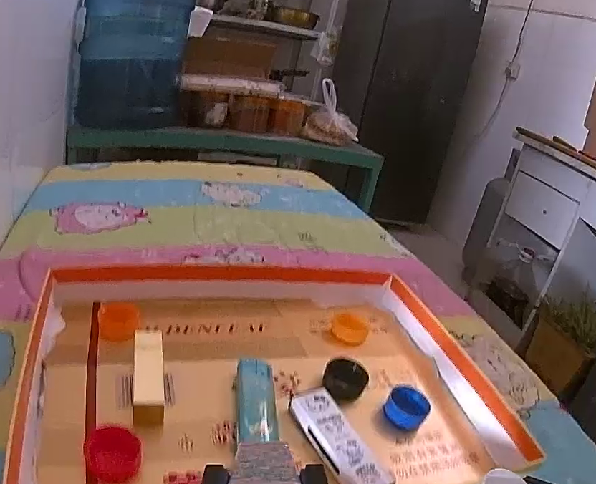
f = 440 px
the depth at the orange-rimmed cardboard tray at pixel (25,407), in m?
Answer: 0.185
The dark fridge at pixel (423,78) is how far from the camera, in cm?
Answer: 207.5
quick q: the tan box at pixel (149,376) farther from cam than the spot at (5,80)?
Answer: no
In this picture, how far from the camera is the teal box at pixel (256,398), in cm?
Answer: 24.1
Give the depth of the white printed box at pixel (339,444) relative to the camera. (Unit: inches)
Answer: 8.8
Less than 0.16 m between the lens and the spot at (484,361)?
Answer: no
